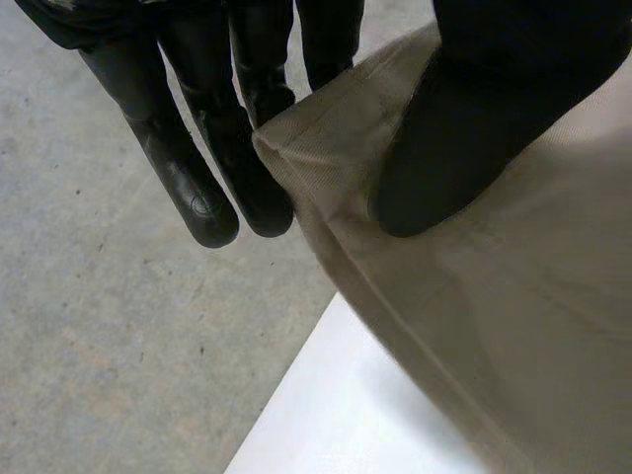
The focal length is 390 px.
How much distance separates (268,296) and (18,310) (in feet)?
0.876

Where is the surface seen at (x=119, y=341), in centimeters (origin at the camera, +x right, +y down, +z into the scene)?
(-22.0, 11.3, 43.0)

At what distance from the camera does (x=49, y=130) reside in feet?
1.428

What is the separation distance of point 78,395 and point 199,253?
19.8cm

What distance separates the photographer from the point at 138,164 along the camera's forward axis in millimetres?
454

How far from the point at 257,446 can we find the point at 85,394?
0.645 feet

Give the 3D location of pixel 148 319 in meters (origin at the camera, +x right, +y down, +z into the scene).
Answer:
(-0.191, 0.090, 0.439)

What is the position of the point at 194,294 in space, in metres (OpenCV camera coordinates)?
(-0.144, 0.064, 0.454)

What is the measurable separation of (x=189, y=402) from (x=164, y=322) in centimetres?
9.5

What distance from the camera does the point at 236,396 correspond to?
0.452m

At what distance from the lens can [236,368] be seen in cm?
45.5

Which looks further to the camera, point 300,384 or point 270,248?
point 270,248

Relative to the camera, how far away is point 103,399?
0.420 meters

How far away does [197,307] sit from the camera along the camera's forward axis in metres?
0.453

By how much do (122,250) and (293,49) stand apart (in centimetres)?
33.6

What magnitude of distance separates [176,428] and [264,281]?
0.625 feet

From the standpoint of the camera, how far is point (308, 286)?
0.486 meters

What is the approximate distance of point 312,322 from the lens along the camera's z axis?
1.576 ft

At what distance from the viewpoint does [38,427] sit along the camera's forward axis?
40.3cm
